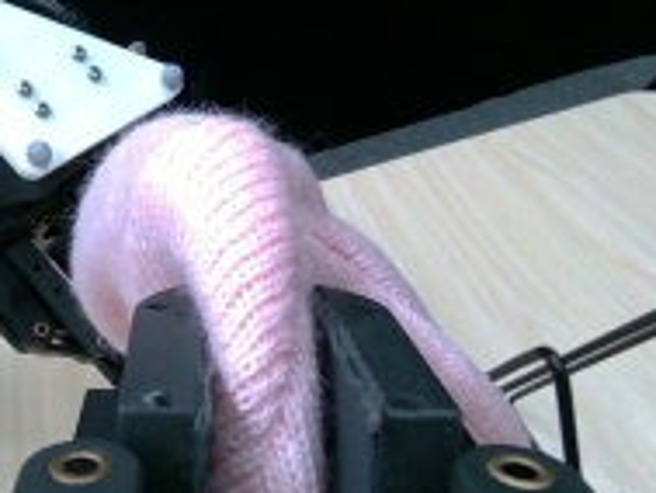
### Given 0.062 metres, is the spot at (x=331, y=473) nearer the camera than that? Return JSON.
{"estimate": false}

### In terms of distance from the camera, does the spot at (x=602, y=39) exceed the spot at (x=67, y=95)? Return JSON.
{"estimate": true}

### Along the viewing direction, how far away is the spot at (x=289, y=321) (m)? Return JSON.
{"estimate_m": 0.092}

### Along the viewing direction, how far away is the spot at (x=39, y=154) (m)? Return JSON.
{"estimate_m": 0.190}

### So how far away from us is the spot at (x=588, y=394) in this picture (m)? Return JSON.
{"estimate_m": 0.387}

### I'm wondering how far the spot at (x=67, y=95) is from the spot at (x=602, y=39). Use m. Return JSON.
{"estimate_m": 1.335}

